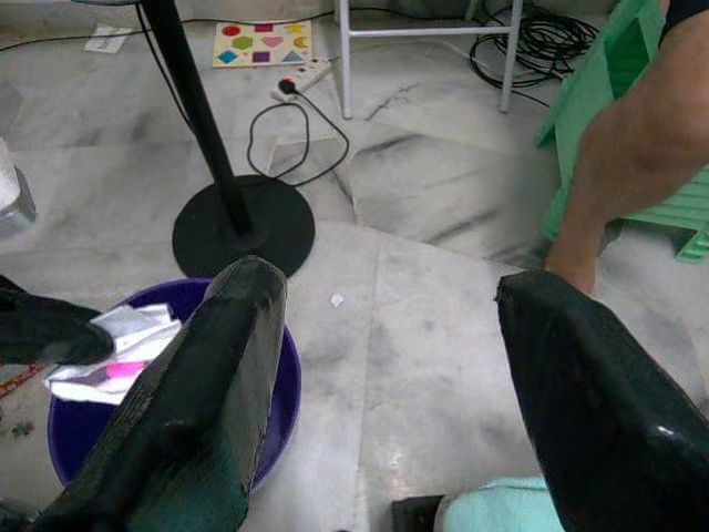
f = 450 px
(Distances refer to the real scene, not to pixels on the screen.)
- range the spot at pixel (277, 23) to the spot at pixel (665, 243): 1.13 meters
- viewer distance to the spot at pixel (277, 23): 1.28 meters
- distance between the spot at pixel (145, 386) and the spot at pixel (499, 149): 1.10 meters
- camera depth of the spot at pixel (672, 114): 0.44 meters
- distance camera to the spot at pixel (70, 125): 1.10 meters
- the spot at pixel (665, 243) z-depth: 0.94 meters
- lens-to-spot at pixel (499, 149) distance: 1.05 meters
